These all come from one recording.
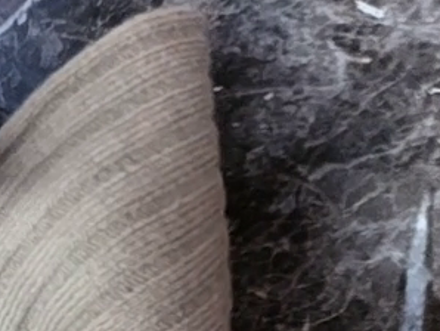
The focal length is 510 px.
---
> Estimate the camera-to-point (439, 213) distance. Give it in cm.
8.0 cm
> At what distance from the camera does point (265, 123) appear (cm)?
9.8 cm
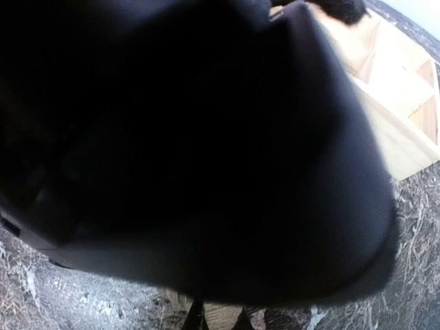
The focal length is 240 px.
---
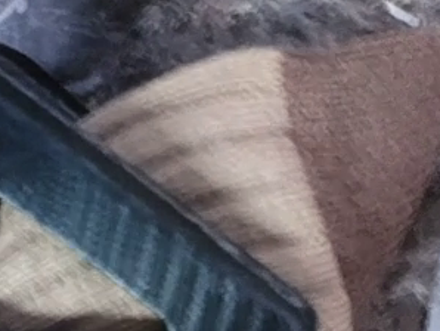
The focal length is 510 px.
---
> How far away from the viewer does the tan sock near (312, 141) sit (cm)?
6.7 cm
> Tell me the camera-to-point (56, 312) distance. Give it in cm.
6.2 cm
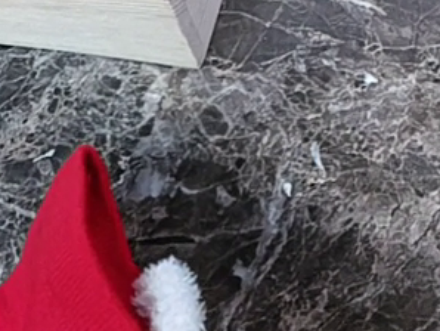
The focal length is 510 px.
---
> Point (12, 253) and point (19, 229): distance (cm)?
0.8 cm
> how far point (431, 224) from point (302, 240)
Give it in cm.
4.0 cm
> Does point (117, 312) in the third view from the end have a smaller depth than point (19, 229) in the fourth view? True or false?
True
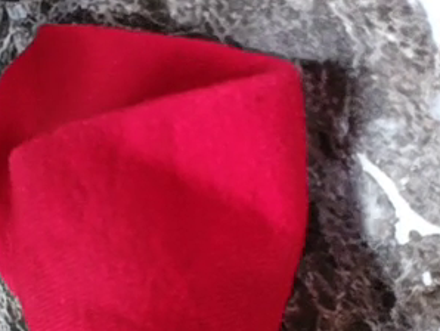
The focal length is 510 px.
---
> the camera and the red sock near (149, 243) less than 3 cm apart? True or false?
False
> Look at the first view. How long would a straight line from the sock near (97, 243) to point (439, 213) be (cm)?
5.6 cm
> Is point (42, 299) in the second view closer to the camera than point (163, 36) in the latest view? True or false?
False
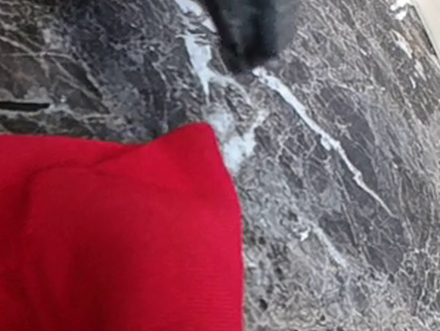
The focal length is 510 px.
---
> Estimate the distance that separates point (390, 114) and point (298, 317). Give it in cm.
10.3 cm
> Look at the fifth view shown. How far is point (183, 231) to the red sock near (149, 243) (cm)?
0.5 cm
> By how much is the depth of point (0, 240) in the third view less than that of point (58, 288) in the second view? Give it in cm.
4.8 cm
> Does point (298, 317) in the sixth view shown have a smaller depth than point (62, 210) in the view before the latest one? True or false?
False
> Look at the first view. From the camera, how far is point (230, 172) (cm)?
10.1 cm
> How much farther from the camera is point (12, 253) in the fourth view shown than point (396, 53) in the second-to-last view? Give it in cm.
8.7 cm
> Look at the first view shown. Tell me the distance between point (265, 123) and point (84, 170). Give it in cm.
4.4 cm
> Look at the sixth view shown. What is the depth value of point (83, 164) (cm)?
10.3 cm
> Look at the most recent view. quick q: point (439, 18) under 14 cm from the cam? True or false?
False
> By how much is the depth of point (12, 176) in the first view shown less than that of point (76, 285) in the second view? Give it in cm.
5.0 cm
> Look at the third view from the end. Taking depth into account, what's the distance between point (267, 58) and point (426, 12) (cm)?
5.8 cm
